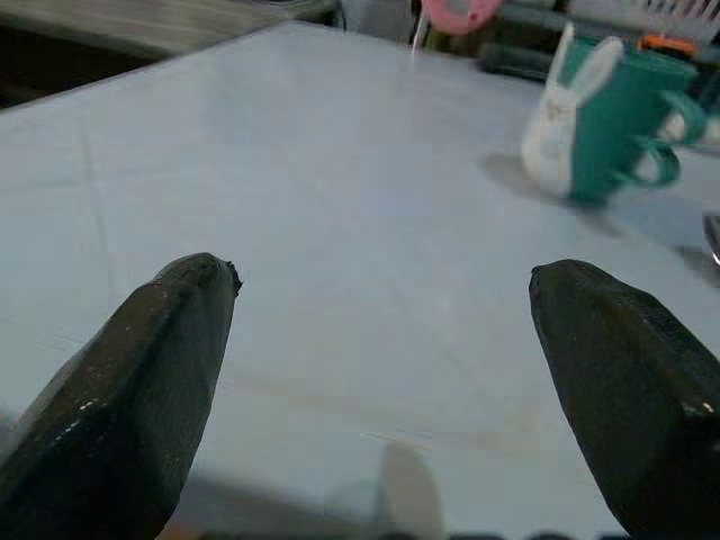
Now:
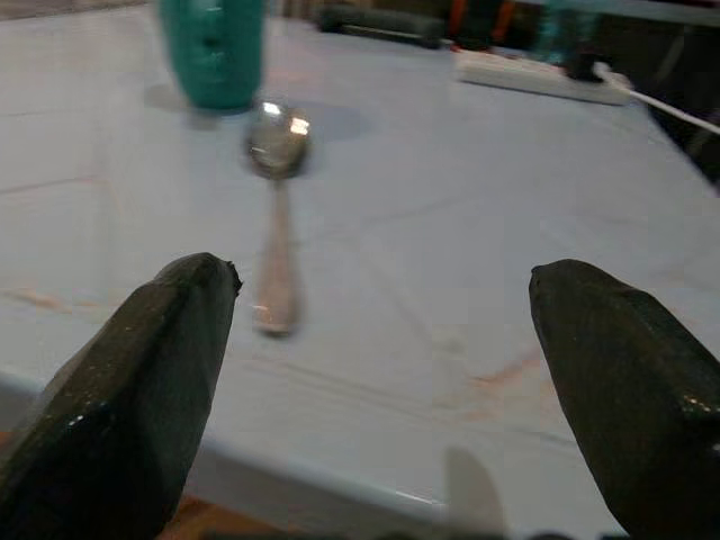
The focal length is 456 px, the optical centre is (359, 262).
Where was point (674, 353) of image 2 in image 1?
on the gripper
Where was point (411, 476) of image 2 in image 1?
out of view
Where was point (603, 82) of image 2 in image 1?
out of view
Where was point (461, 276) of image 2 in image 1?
out of view
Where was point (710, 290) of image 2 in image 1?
out of view
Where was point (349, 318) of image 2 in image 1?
out of view
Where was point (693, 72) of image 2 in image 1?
out of view
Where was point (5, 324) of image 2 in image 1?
out of view
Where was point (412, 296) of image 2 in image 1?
out of view
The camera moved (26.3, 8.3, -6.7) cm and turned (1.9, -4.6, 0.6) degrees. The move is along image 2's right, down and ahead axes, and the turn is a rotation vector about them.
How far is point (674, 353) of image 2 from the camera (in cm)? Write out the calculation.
Match in image 1: it moves with the camera, so can't triangulate
Depth ≈ 6.3 cm
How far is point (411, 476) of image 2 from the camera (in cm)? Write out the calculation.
Match in image 1: out of view, so can't triangulate
Depth ≈ 12.6 cm
